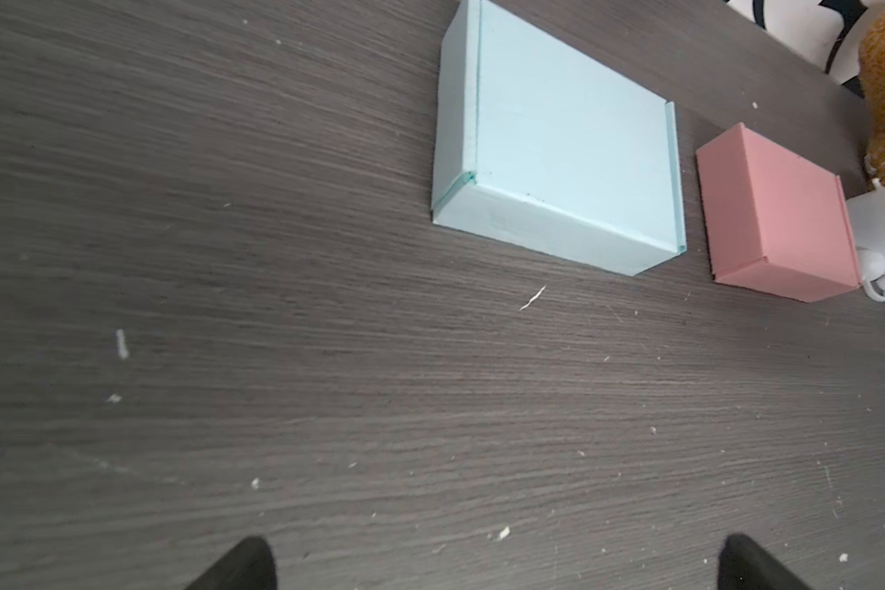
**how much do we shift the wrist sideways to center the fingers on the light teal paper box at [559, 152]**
Right: 0.039 meters

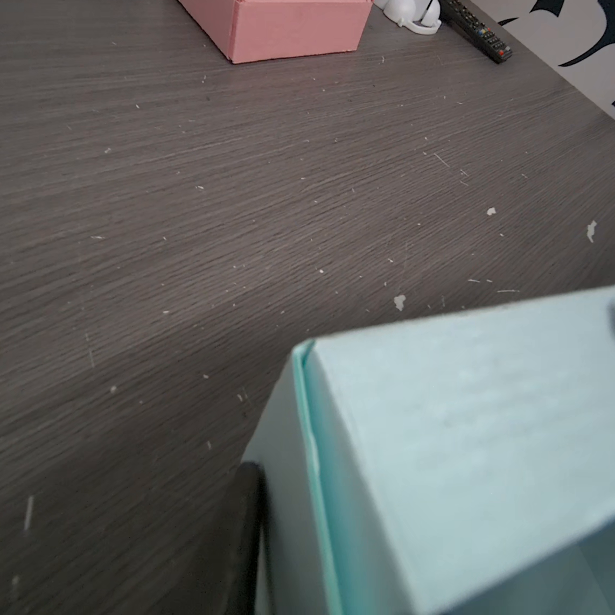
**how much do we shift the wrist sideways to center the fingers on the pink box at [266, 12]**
Left: 0.019 meters

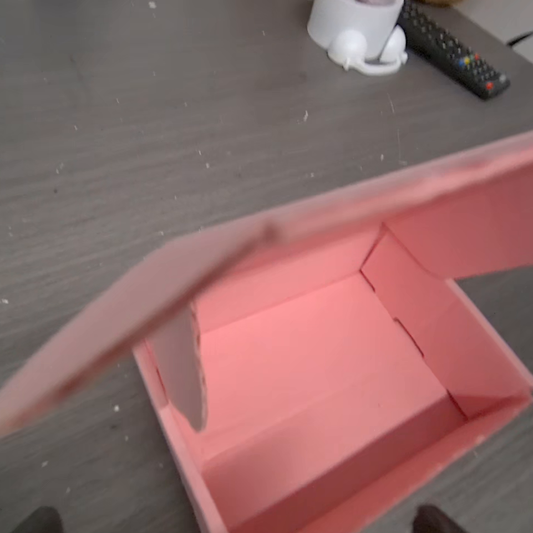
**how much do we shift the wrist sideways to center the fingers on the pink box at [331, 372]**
Right: 0.055 meters

